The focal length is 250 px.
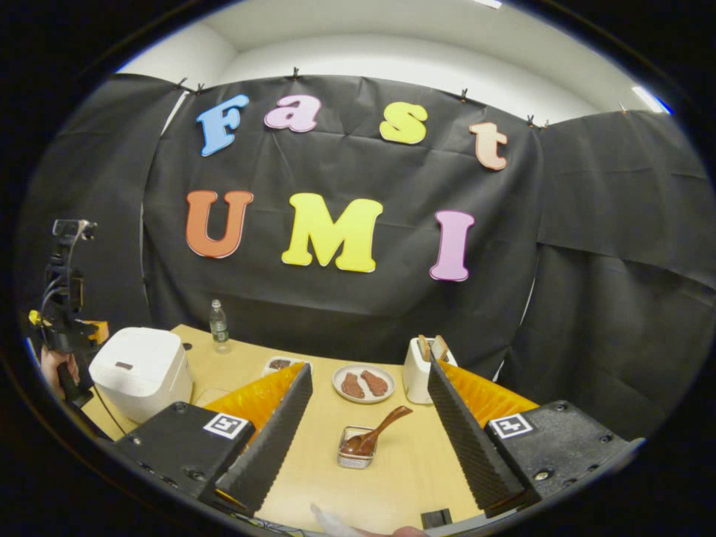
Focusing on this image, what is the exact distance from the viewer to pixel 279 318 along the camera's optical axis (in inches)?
35.95

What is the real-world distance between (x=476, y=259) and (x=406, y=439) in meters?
0.796

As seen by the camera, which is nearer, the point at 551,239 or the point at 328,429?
the point at 328,429

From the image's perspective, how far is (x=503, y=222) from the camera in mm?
899

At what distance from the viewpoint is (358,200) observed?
0.887 metres

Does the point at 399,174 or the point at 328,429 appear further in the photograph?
the point at 399,174

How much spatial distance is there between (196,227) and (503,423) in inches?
42.60

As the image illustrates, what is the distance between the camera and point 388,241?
90.6cm

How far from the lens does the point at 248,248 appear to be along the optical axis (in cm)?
87.4

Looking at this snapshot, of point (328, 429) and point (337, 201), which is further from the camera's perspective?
point (337, 201)

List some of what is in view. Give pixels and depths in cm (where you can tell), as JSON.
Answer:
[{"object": "water bottle", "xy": [218, 324]}, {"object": "small metal chopstick holder", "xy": [352, 459]}, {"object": "wooden spoon", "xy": [374, 434], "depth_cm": 35.8}, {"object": "rice cooker", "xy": [139, 369]}, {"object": "white toaster", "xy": [421, 371], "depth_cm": 57.7}, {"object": "wooden table", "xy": [397, 477]}]

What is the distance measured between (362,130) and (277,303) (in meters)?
0.864

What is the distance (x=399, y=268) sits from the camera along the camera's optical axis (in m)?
0.909

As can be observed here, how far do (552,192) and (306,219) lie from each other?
113.3 centimetres

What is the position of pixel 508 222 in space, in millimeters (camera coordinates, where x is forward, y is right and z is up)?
(899, 659, 235)

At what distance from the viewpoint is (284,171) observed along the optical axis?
84.8 cm

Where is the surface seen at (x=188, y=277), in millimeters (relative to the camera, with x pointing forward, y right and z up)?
(846, -729, -37)

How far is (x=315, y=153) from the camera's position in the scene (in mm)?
848
